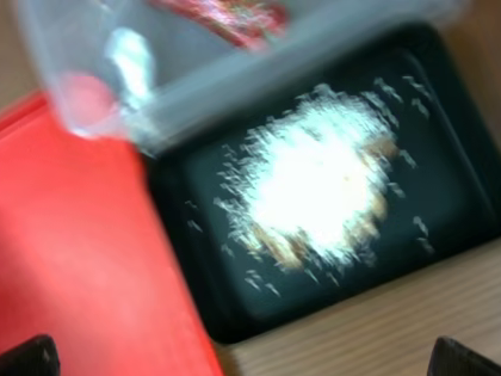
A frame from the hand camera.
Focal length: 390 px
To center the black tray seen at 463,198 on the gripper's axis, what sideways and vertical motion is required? To line the gripper up with the black tray seen at 463,198 in its own frame, it should move 182 millimeters right and 50 millimeters down.
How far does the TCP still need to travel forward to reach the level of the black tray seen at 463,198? 226 millimeters forward.
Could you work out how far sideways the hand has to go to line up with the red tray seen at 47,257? About 216 millimeters left.
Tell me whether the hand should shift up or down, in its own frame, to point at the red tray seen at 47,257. In the tool frame, the vertical direction toward the red tray seen at 47,257 is down.
